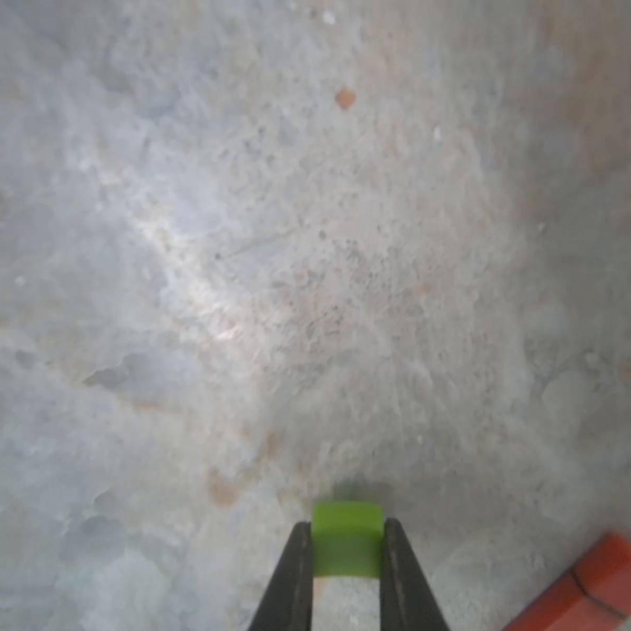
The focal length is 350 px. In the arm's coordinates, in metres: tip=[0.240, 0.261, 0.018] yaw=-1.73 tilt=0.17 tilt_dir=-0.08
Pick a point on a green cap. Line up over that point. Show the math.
Green cap: at (347, 545)
Going straight down, the gripper lands at: (346, 536)
Error right in the picture ≈ 0.000 m
Error up in the picture ≈ 0.004 m
Picture right, in the arm's axes = (cos(yaw), sin(yaw)) = (cos(-1.73), sin(-1.73)) = (-0.159, -0.987)
Picture up, in the arm's axes = (-sin(yaw), cos(yaw)) = (0.987, -0.159)
Move = error right × picture right + error up × picture up = 0.000 × (-0.159, -0.987) + 0.004 × (0.987, -0.159) = (0.004, -0.001) m
New position = tip + move = (0.240, 0.261) + (0.004, -0.001) = (0.244, 0.260) m
Distance to move = √(0.004² + (-0.001)²) = 0.004 m
Lined up to begin with (within 0.02 m)? 0.004 < 0.02, so yes
